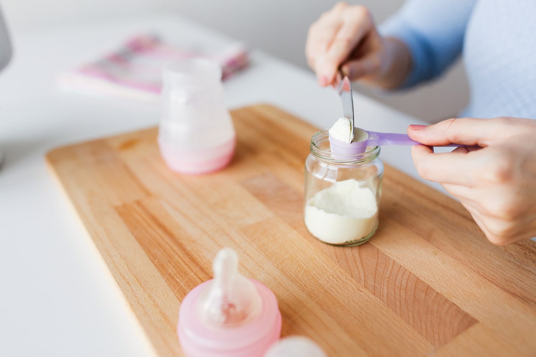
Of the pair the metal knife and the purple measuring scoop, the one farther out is the metal knife.
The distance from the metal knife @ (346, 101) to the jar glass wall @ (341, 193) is 0.102 meters.
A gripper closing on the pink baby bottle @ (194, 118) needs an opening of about 0.059 meters.
